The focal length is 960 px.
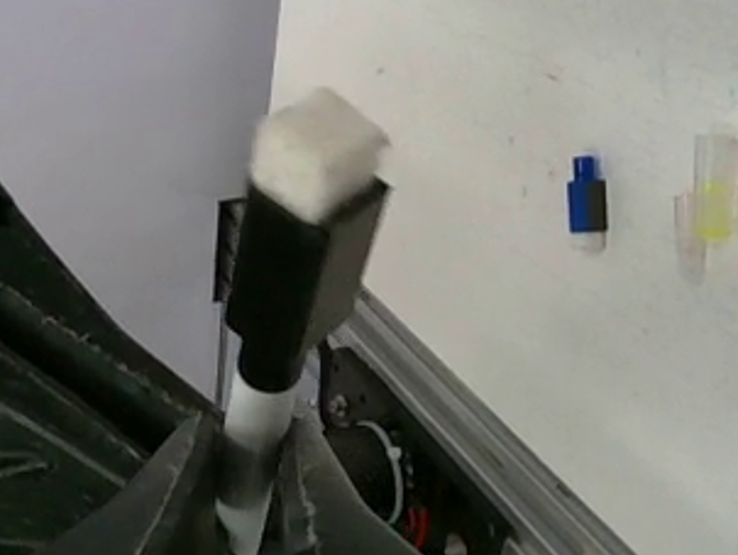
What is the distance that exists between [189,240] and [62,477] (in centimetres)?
67.3

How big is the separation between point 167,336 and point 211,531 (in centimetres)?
73.5

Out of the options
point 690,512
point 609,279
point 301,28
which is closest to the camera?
point 690,512

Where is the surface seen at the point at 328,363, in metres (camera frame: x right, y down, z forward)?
(-0.029, 0.060, 0.668)

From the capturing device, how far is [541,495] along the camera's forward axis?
48.6 centimetres

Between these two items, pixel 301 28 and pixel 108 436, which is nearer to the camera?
pixel 108 436

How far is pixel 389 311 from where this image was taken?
60.5cm

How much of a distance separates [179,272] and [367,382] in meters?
0.274

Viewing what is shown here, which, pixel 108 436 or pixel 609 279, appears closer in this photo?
pixel 108 436

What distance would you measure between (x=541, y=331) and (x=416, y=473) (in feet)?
0.479

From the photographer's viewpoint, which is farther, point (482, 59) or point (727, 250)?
point (482, 59)

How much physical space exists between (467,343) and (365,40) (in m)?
0.203

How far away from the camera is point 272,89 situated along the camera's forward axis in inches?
28.71

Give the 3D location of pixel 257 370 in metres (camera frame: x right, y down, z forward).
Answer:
(-0.014, 0.012, 0.123)

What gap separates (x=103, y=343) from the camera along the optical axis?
0.166 meters

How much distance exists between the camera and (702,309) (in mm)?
386

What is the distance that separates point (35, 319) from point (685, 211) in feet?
0.952

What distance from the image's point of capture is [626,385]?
1.398 ft

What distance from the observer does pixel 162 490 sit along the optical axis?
4.28 inches

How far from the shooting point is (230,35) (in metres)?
0.755

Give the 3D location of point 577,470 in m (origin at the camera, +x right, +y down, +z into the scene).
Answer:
(0.098, 0.092, 0.458)

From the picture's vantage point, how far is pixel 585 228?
42.4 centimetres

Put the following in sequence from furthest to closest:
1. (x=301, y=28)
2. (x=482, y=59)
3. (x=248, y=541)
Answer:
(x=301, y=28) > (x=482, y=59) > (x=248, y=541)
